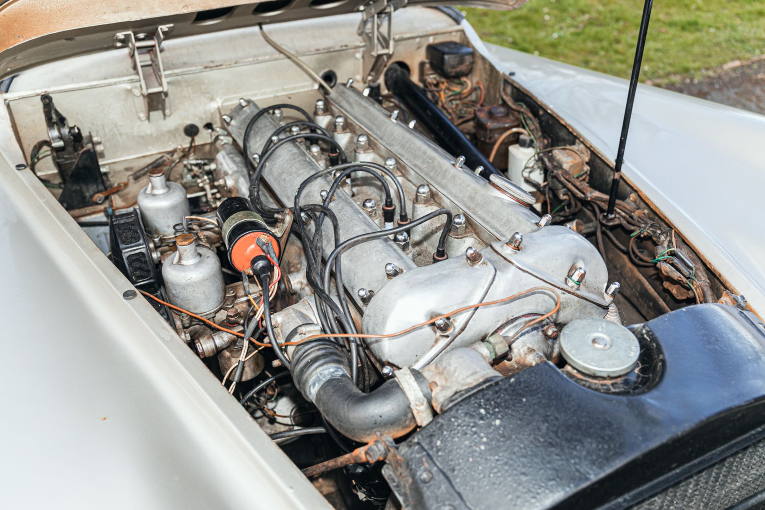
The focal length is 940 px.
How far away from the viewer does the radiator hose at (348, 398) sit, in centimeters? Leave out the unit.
116.6
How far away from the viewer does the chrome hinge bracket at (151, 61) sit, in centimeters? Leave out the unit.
176.0
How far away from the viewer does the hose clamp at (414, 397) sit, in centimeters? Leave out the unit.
113.5
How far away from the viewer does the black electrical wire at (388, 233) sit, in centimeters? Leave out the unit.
132.0
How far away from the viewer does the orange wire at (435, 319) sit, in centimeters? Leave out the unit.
120.0
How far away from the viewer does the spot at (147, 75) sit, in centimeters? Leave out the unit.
177.7
